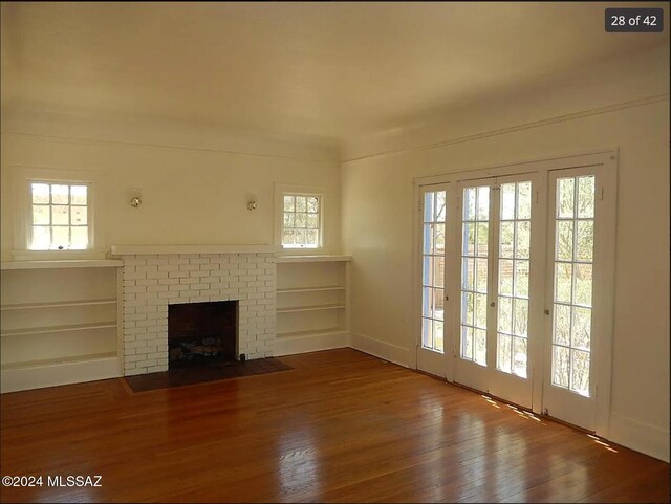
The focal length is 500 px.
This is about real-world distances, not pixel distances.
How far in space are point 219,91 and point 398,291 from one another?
3.07 metres

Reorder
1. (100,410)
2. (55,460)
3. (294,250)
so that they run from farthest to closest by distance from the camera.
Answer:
(294,250)
(100,410)
(55,460)

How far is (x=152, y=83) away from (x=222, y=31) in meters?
1.36

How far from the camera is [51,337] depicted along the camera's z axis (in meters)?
5.37

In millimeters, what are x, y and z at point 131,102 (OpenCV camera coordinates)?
(-1958, -1439, 4832)

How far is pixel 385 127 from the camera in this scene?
19.3ft

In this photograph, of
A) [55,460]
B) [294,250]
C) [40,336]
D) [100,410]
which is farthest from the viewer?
[294,250]

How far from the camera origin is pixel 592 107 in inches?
156

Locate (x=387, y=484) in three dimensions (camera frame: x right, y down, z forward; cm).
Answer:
(32, 145, 314)

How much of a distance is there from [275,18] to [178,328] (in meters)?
4.29

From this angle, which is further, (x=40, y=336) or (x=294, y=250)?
(x=294, y=250)

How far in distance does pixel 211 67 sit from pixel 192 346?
3633 millimetres

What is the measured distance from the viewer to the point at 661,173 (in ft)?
11.5

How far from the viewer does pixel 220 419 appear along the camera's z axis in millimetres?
4238

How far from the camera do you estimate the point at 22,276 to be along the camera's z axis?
5.20 metres

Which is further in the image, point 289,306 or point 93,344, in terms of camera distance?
point 289,306

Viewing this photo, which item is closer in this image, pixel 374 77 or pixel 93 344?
pixel 374 77

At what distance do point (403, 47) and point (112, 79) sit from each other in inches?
93.6

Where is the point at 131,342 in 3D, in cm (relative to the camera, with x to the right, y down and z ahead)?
(-221, 98, 545)

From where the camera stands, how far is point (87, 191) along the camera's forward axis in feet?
18.2

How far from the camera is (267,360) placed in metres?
6.15

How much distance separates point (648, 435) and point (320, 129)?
444 cm

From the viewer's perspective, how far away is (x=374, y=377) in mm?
5516
